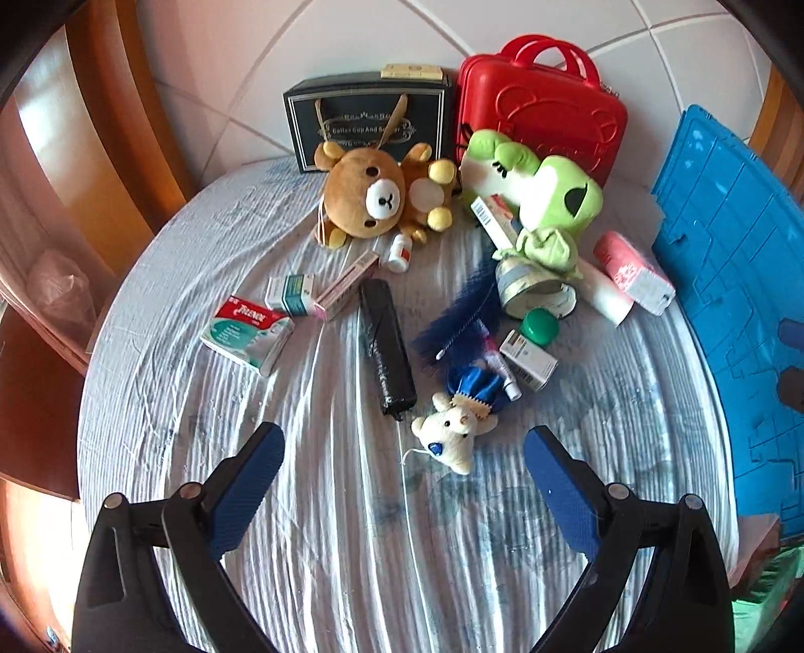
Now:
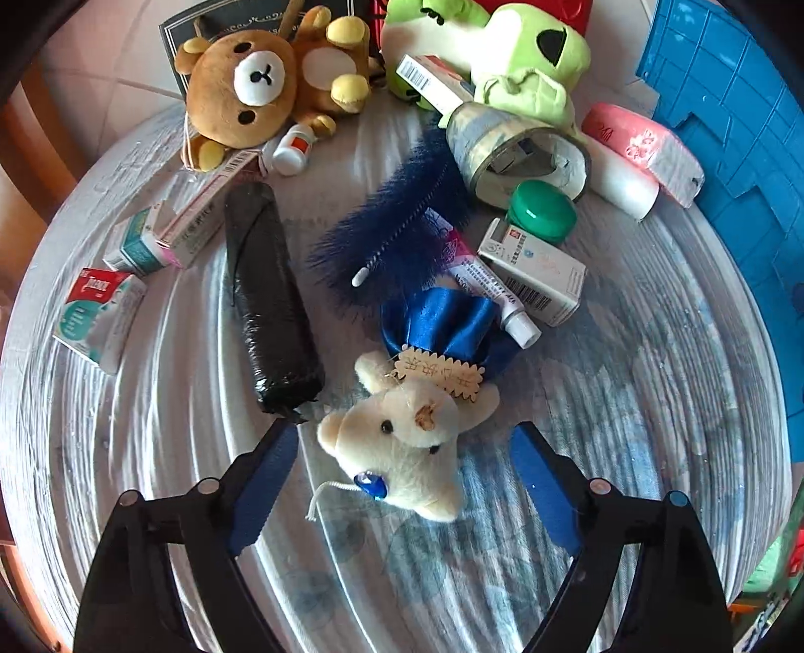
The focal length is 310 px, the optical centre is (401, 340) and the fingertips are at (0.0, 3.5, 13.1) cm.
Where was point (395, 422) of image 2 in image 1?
[451, 421]
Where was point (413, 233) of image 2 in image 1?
[468, 332]
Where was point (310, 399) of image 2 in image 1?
[407, 409]
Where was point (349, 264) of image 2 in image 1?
[433, 345]
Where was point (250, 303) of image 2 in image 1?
[382, 358]
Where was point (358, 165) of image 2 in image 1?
[439, 274]
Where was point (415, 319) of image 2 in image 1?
[463, 380]
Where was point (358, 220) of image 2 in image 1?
[441, 322]
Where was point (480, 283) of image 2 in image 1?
[497, 366]
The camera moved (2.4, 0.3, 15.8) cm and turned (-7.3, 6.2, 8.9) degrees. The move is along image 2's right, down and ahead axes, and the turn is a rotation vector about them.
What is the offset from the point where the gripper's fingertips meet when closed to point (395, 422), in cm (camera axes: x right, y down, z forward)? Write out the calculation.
Match in image 1: (451, 421)
Lens distortion: too large to triangulate
Depth by eye ≈ 10.3 cm
Right of the camera = (x - centre x) · depth / focal length = (395 - 401) · 10.3 / 310 = -0.2 cm
Down from the camera = (y - centre y) · depth / focal length = (422 - 340) · 10.3 / 310 = 2.7 cm
From the fingertips = (right, down, depth) - fingertips = (-0.2, 2.7, 10.3) - (0.0, 3.5, 13.1) = (-0.2, -0.8, -2.8) cm
Is that point where the fingertips would close? maybe
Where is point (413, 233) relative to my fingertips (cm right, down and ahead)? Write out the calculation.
Match in image 1: (468, 332)
Lens distortion: too large to triangulate
Depth by eye ≈ 16.6 cm
Right of the camera ≈ 0.7 cm
Down from the camera ≈ -6.0 cm
From the fingertips = (right, down, depth) - fingertips = (0.7, -6.0, 16.6) - (0.0, 3.5, 13.1) = (0.7, -9.5, 3.5) cm
Is that point where the fingertips would close? no
